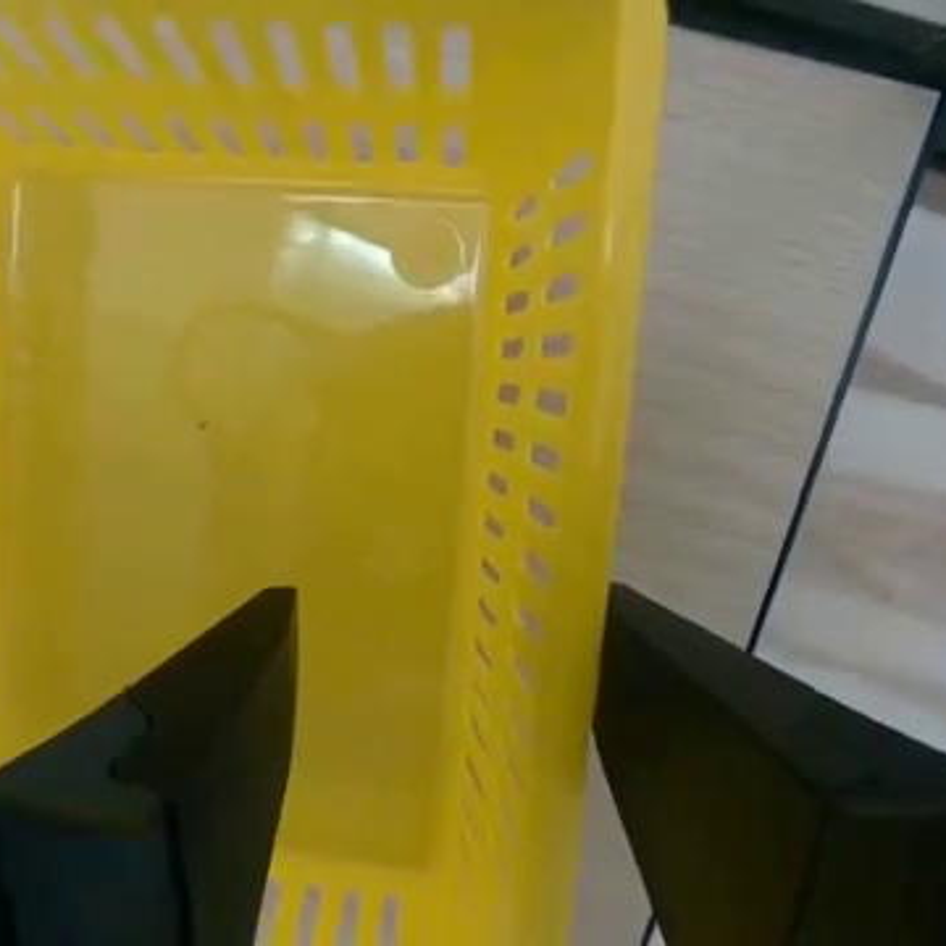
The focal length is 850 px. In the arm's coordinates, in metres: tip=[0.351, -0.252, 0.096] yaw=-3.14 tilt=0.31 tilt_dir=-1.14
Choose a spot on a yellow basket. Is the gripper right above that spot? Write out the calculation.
Yellow basket: at (151, 277)
Where the gripper would land: (456, 547)
Error right in the image ≈ -0.060 m
Error up in the image ≈ 0.052 m
Image right, in the arm's axes = (cos(yaw), sin(yaw)) = (cos(-3.14), sin(-3.14)) = (-1.000, -0.002)
Image up, in the arm's axes = (-sin(yaw), cos(yaw)) = (0.002, -1.000)
Move = error right * image right + error up * image up = -0.060 * (-1.000, -0.002) + 0.052 * (0.002, -1.000) = (0.060, -0.052) m
New position = tip + move = (0.351, -0.252) + (0.060, -0.052) = (0.411, -0.304) m
Distance to move = sqrt(0.060^2 + (-0.052)^2) = 0.079 m
Lined up (within 0.02 m)? 0.079 >= 0.02, so no
